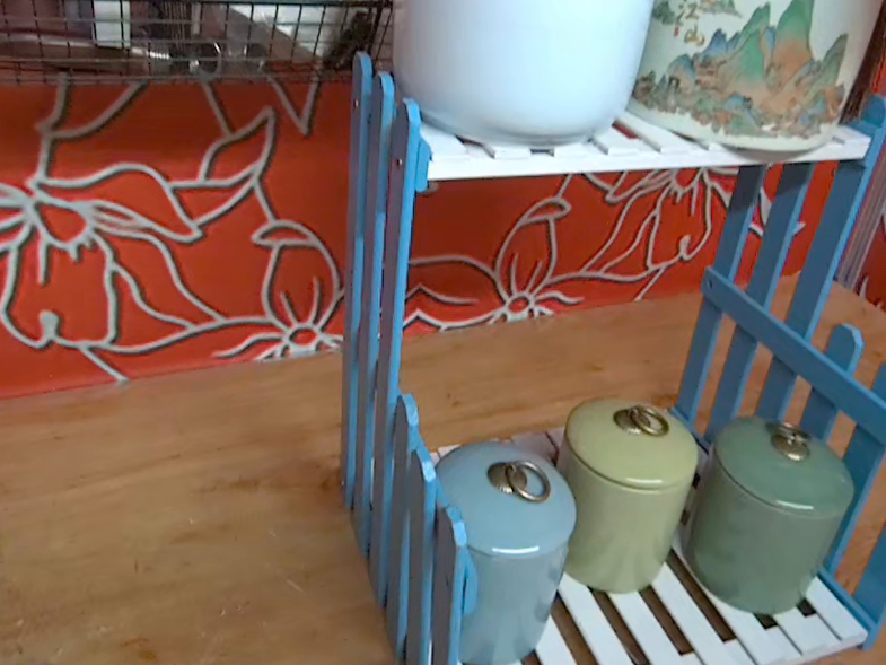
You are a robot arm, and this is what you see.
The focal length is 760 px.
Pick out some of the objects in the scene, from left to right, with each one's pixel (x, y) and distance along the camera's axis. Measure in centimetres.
1. green canister: [629, 467]; 44.1 cm
2. green canister: [773, 498]; 43.7 cm

